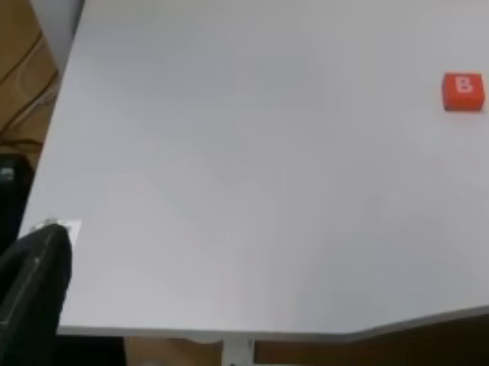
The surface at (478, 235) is 0.0 centimeters above the tabletop.
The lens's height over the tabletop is 37.9 centimeters.
